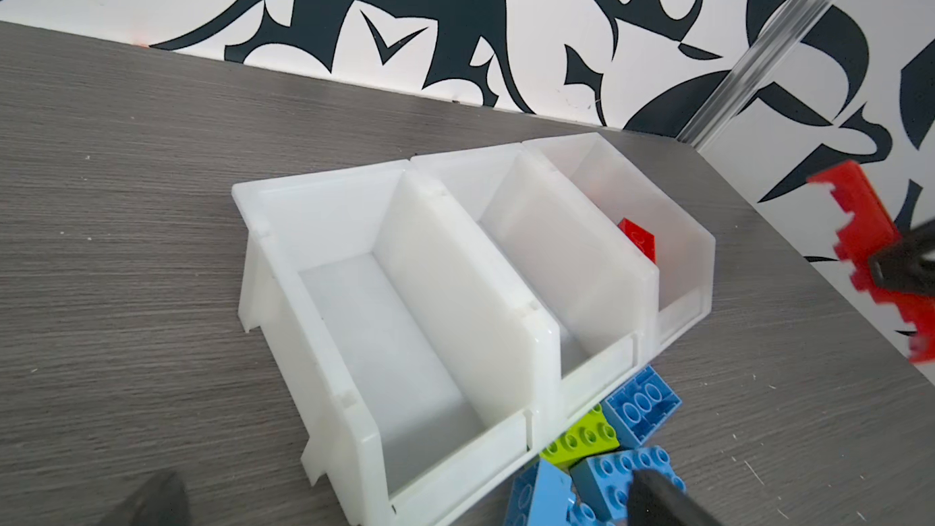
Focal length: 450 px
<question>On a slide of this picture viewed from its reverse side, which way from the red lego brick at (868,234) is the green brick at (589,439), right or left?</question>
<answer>right</answer>
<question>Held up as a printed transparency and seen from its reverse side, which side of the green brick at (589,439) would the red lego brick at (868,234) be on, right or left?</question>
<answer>left</answer>
